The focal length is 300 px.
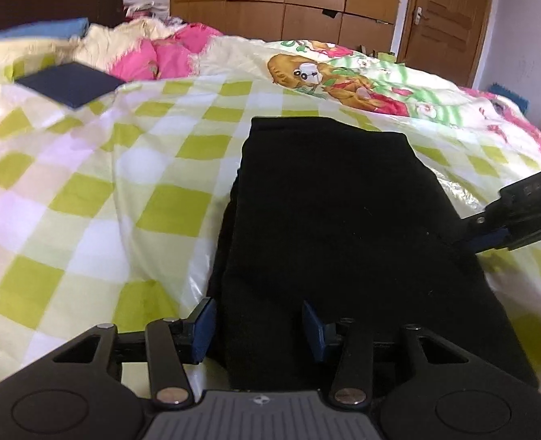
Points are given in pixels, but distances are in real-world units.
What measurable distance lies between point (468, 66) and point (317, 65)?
2.953 metres

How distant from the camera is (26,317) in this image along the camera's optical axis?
155mm

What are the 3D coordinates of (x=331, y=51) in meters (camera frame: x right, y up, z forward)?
(0.222, 0.608, 0.954)

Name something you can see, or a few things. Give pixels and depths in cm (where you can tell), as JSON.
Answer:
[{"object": "cartoon-print quilt", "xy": [340, 80], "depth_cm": 65.2}, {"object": "green-and-white checked bedsheet", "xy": [96, 205], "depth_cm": 24.3}, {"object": "dark headboard", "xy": [15, 3]}, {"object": "pink blanket", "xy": [161, 55], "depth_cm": 66.1}, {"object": "black pants", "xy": [340, 214], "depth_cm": 19.6}]

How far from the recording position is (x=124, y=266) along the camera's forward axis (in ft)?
0.656

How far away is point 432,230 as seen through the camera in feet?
0.648

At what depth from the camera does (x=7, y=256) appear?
178 millimetres

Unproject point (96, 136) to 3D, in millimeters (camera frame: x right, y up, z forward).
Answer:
(-215, 107, 323)

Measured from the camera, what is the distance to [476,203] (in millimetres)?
319

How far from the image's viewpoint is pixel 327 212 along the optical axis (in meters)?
0.197

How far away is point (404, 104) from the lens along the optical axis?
58.9cm

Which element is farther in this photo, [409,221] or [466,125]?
[466,125]

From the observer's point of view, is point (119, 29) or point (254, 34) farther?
point (254, 34)

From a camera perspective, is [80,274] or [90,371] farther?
[80,274]

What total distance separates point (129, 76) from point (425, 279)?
0.697 m

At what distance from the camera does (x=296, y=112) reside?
1.432 feet

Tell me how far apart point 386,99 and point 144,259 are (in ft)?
1.977

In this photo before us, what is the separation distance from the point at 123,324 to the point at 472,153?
1.977 ft
